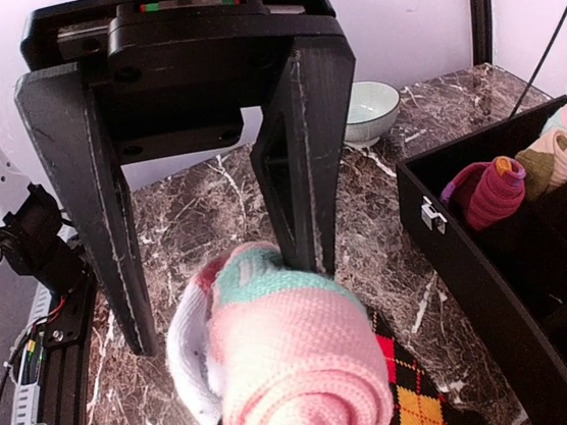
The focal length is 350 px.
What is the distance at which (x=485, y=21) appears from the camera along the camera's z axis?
0.50m

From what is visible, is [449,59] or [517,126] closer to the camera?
[517,126]

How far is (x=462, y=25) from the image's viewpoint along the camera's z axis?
524 mm

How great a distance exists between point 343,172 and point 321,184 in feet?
1.09

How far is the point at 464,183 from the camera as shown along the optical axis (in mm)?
259

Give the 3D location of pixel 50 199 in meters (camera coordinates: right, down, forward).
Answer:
(-0.273, -0.015, 0.347)

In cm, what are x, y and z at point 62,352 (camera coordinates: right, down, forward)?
(-26.2, 16.5, 33.5)

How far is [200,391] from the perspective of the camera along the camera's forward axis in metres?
0.09

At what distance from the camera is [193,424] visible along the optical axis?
0.25 metres

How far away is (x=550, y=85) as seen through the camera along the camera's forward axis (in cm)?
42.8

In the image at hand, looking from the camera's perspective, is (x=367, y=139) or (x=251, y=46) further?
(x=367, y=139)

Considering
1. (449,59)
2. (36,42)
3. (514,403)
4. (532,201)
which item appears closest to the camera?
(36,42)

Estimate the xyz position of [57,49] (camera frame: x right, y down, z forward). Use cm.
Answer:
(-6.9, -5.0, 8.3)

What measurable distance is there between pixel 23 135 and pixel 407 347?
603 mm

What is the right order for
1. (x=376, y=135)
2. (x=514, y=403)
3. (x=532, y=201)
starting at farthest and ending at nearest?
1. (x=376, y=135)
2. (x=532, y=201)
3. (x=514, y=403)

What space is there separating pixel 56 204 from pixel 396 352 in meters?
0.39

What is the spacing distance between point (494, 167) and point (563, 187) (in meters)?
0.10

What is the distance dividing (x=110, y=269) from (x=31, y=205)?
13.33 inches

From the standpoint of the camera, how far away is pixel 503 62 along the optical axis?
52.4cm

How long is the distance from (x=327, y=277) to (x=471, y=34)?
26.16 inches

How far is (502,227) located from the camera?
0.24 metres

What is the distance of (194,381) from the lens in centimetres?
9.4

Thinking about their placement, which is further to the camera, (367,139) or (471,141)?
(367,139)
